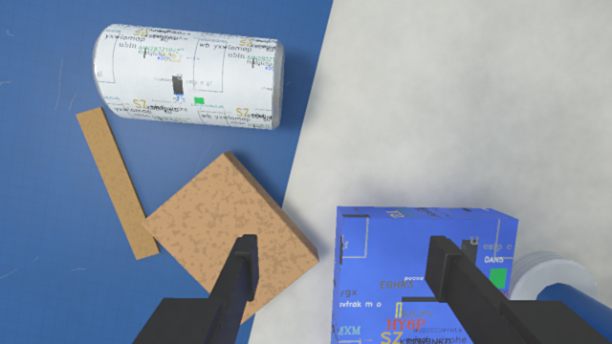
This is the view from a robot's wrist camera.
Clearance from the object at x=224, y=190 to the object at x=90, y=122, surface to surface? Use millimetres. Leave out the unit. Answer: 8
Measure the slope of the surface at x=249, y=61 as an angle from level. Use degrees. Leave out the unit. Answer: 18
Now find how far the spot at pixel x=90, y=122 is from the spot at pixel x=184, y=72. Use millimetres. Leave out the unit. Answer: 125
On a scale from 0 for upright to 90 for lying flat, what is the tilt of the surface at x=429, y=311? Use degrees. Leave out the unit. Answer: 90
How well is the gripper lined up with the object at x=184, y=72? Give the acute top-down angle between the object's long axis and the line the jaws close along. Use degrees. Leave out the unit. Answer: 4
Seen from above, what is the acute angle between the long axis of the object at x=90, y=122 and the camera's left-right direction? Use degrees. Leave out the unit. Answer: 73
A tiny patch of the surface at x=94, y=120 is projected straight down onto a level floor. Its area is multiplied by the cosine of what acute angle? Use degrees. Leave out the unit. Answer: 0
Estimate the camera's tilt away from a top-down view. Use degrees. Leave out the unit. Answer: 9
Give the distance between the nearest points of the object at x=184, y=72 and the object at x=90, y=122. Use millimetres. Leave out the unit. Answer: 33
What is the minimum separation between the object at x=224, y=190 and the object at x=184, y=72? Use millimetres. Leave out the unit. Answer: 22
